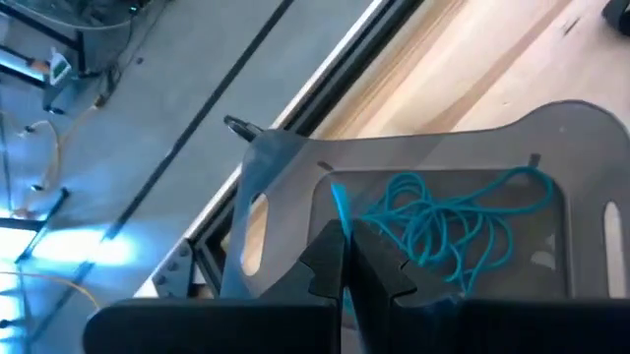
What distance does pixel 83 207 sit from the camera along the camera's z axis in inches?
88.67

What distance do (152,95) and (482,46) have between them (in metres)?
2.29

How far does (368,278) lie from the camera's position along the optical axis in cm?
7.3

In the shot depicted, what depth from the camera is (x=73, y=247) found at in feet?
7.25

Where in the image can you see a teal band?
[343,209]

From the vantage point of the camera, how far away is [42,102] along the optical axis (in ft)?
9.29

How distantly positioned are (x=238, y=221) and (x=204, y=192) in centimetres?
154.2

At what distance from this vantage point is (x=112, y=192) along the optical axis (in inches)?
82.54

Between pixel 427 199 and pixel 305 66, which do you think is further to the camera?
pixel 305 66

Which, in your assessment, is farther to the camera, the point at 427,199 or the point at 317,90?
the point at 317,90

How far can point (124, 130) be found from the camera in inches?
86.45

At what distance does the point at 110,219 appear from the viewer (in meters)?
2.04

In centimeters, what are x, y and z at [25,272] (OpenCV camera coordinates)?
(-227.9, 72.8, 246.5)

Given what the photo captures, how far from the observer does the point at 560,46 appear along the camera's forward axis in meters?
0.21

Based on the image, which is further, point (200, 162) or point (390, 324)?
point (200, 162)

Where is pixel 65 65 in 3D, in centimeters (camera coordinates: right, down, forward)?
(-208.1, -94.7, 260.8)

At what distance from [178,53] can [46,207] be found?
65.31 inches

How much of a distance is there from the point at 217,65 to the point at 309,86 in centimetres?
174.7
